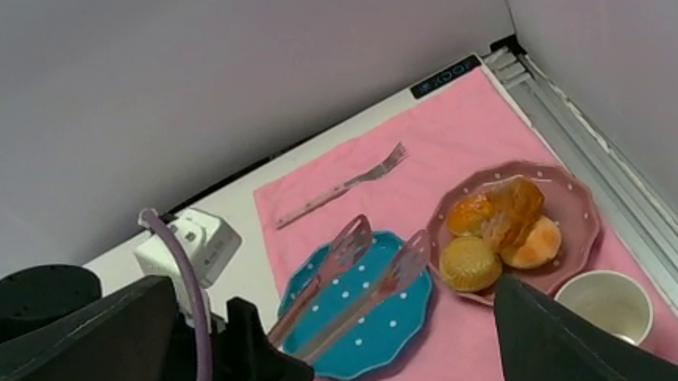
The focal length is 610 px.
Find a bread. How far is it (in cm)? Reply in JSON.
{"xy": [471, 269], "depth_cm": 65.5}
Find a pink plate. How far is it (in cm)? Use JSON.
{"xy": [570, 206], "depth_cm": 68.8}
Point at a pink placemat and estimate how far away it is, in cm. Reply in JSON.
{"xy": [463, 130], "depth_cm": 83.3}
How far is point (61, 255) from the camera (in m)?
1.016
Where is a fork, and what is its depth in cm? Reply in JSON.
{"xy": [394, 160], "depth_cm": 85.4}
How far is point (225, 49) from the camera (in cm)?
83.4
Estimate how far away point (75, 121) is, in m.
0.857
